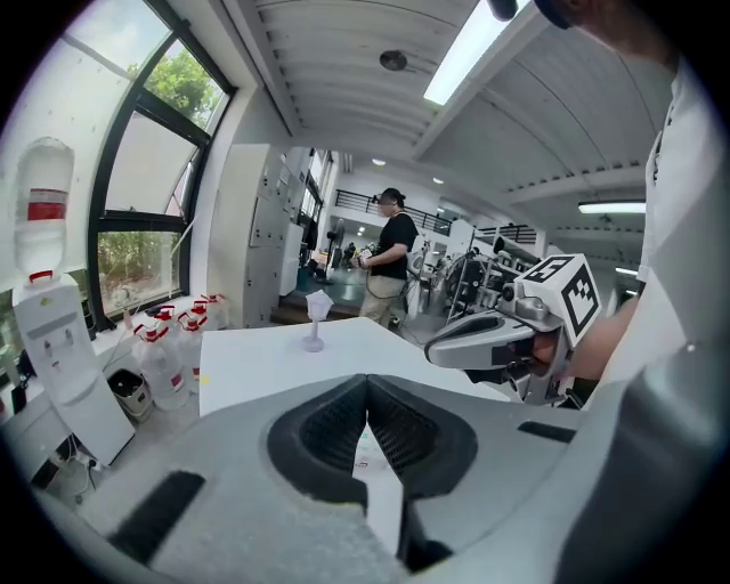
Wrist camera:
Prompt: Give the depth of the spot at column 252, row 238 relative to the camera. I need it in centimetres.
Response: Around 129.5 centimetres.

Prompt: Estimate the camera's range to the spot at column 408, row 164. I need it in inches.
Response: Roughly 90.0 inches.

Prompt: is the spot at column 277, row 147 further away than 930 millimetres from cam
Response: yes

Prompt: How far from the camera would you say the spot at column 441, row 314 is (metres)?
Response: The camera is 3.403 metres from the spot at column 441, row 314.

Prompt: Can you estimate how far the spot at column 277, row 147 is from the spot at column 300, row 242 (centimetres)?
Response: Straight line: 144.0 centimetres.

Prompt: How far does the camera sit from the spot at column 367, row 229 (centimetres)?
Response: The spot at column 367, row 229 sits about 419.7 centimetres away.

